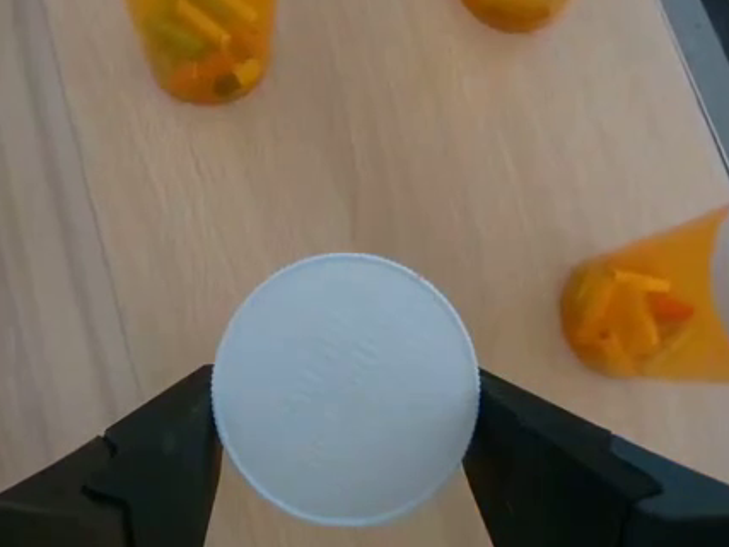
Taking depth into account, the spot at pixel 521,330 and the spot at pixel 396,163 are 6.5 cm apart.
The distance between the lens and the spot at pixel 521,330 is 17.8 cm.
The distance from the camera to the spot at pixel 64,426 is 18.1 cm.
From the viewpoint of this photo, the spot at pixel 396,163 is 17.9 cm away.
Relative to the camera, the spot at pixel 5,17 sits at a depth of 20.1 cm.
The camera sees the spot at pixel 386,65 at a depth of 18.4 cm.
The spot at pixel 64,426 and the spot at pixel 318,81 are 14.6 cm apart.
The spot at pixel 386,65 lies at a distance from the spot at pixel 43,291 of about 14.3 cm.
